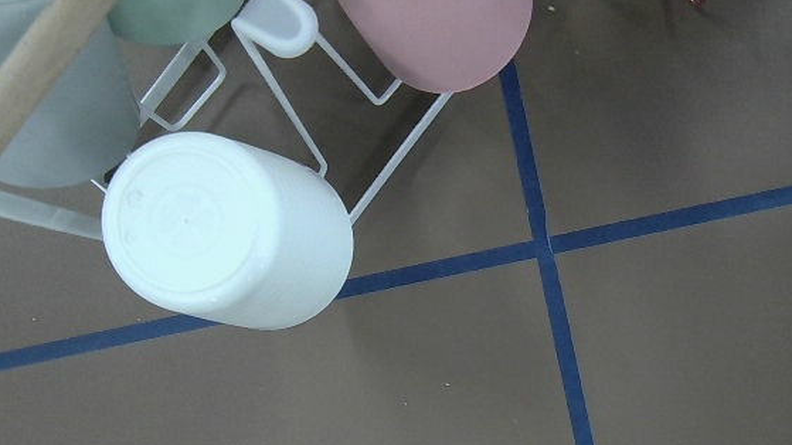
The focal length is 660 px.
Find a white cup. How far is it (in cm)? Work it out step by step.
Pixel: (223, 230)
Edge pixels: (206, 317), (249, 147)
Size in the image = √((249 - 206)² + (317 - 147)²) = 175 px
Actual size ≈ 5.5 cm
Depth = focal length · actual size / size in the image = 660 · 5.5 / 175 = 20.7 cm
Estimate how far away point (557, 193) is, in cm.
35.7
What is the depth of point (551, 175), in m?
0.358
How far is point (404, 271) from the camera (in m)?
0.361
